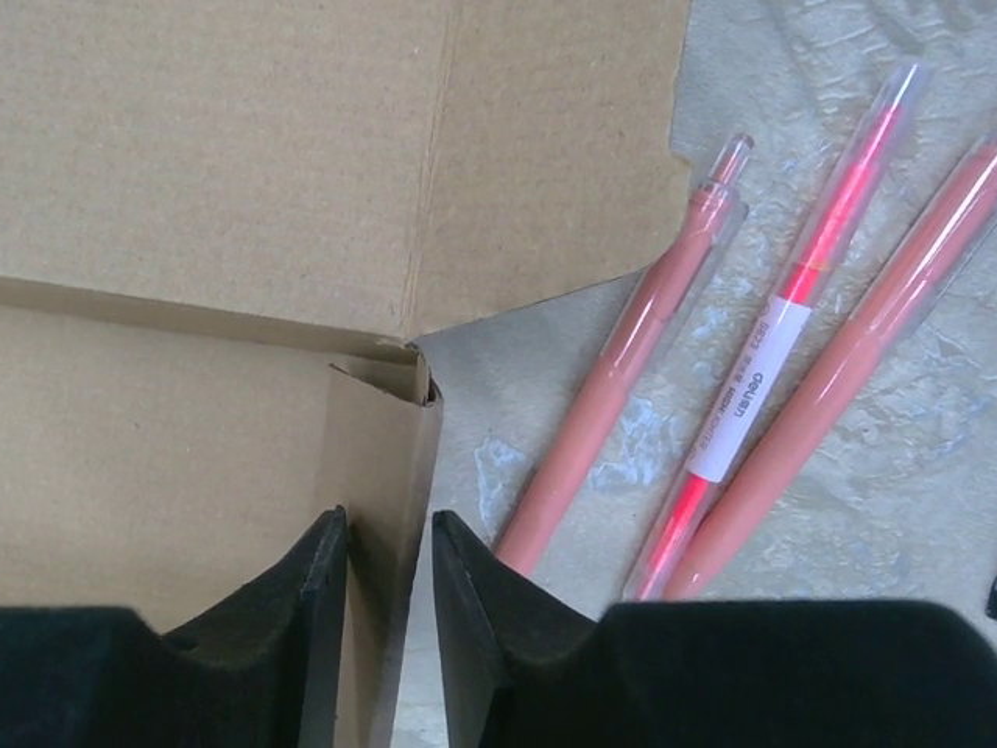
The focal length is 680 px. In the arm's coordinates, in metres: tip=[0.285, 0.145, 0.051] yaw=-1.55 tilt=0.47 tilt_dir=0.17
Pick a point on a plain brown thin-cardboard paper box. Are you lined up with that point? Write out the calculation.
Plain brown thin-cardboard paper box: pixel (136, 211)
Where the gripper would land: (390, 502)
Offset right in the image ≈ -0.047 m
Offset up in the image ≈ 0.062 m
Image right, in the arm's axes = (cos(yaw), sin(yaw)) = (cos(-1.55), sin(-1.55)) = (0.021, -1.000)
Image up, in the arm's axes = (-sin(yaw), cos(yaw)) = (1.000, 0.021)
Move = offset right · image right + offset up · image up = -0.047 · (0.021, -1.000) + 0.062 · (1.000, 0.021) = (0.061, 0.048) m
Target = tip + move = (0.285, 0.145) + (0.061, 0.048) = (0.346, 0.193) m
Length of the move = √(0.061² + 0.048²) = 0.078 m
Lined up (within 0.02 m)? 0.078 ≥ 0.02, so no
